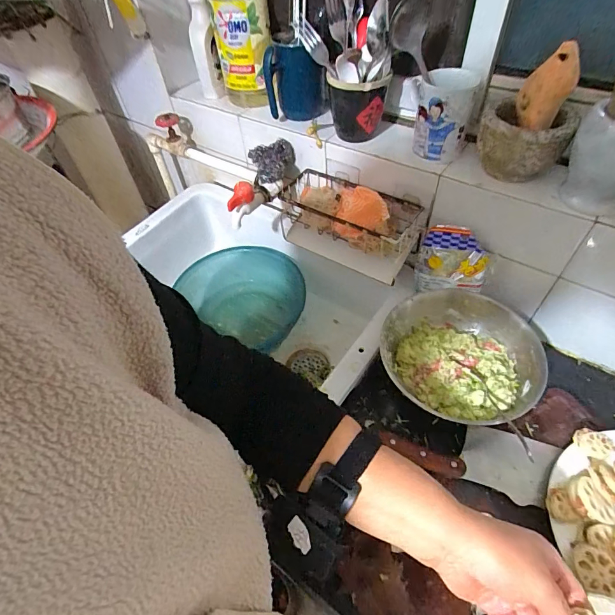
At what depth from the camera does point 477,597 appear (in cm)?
29.1

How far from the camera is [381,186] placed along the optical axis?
0.607 meters

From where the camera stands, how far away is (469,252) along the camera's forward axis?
559 millimetres

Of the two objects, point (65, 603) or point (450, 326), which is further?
point (450, 326)

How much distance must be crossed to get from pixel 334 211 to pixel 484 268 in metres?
0.248

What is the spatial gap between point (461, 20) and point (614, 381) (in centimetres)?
58.0

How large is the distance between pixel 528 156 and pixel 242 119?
1.608ft

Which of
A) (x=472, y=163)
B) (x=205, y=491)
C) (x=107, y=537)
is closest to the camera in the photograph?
(x=107, y=537)

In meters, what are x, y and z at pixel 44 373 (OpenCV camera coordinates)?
(-0.102, 0.026, 0.144)

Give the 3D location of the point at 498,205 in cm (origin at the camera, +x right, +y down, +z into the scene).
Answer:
(25.9, -13.8, 50.2)

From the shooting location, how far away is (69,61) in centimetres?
77.1

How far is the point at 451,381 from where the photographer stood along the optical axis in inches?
21.26

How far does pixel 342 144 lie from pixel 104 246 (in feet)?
1.728

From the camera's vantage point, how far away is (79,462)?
157 mm

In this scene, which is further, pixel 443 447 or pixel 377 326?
pixel 377 326

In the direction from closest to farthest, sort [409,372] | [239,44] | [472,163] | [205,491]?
[205,491] → [472,163] → [409,372] → [239,44]

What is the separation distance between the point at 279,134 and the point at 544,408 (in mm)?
606

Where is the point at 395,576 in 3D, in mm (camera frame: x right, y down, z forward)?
(100, 307, 424)

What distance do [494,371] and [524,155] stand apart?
29.2cm

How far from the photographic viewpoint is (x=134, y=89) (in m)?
0.866

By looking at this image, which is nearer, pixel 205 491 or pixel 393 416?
pixel 205 491

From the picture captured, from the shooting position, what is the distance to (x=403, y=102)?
0.593m

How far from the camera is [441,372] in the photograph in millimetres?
559
